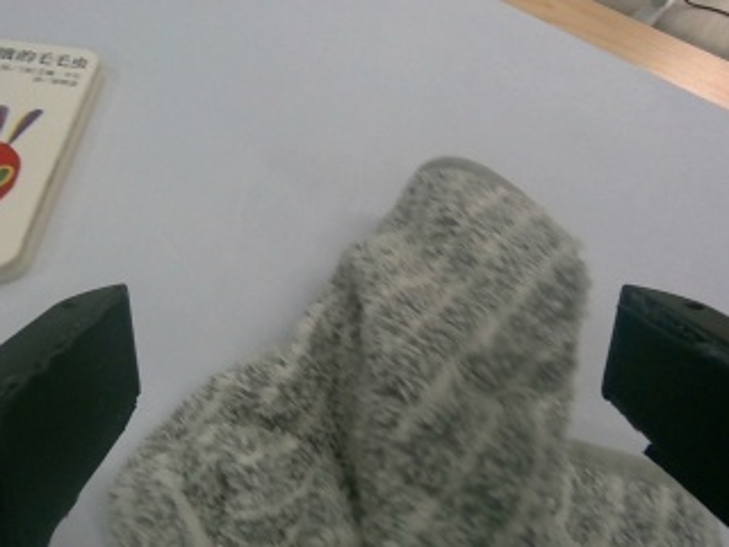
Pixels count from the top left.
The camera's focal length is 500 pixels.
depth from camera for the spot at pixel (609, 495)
~6.7 in
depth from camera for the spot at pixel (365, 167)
~9.2 in
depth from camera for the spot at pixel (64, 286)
~7.1 in
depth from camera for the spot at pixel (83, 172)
~8.2 in
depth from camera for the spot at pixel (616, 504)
~6.6 in
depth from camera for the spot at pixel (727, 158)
~10.9 in
